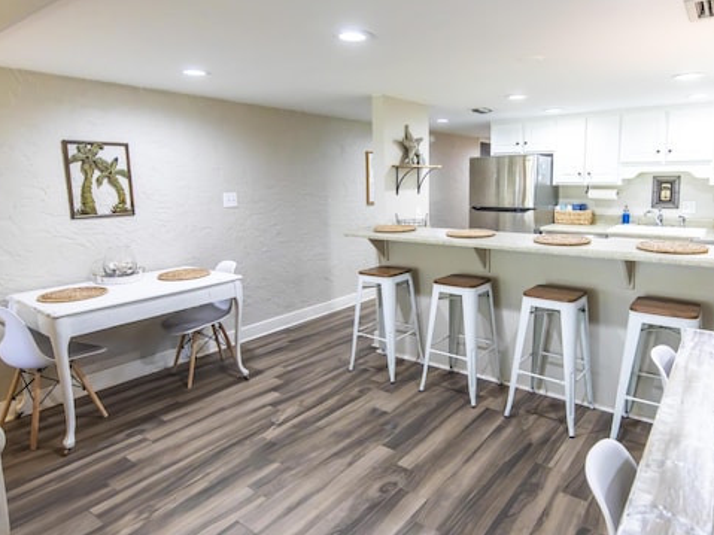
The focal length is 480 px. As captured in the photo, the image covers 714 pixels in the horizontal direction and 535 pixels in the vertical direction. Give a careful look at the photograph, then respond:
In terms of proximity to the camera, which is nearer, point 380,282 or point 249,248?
point 380,282

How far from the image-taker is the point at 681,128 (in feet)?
13.9

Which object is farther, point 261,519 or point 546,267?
point 546,267

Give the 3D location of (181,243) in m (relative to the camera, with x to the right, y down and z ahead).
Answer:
(-1.37, -0.18, 3.95)

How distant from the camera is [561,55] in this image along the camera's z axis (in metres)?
2.59

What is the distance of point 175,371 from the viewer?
3813 millimetres

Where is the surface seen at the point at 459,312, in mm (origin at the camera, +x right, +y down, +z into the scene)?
(763, 330, 3483)

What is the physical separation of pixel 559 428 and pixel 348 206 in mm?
3396

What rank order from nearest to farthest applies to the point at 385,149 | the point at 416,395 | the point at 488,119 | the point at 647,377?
the point at 647,377 → the point at 416,395 → the point at 385,149 → the point at 488,119

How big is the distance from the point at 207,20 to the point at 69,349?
6.50 feet

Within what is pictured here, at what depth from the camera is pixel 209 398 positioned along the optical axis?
331 cm

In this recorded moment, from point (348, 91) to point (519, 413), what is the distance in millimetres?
2584

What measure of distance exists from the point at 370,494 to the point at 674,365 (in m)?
1.39

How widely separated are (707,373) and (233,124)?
12.5ft

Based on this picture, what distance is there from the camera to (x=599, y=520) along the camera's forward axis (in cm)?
187

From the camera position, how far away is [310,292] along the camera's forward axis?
5.03 m

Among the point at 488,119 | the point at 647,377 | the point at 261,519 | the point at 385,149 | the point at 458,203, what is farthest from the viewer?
the point at 458,203

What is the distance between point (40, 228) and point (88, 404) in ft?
3.84

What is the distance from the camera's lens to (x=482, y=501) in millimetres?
2058

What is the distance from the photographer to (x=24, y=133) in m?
3.14

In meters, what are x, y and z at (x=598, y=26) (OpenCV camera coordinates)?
(1.08, -1.08, 2.08)

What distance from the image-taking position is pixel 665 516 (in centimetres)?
81

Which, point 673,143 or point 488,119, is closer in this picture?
point 673,143
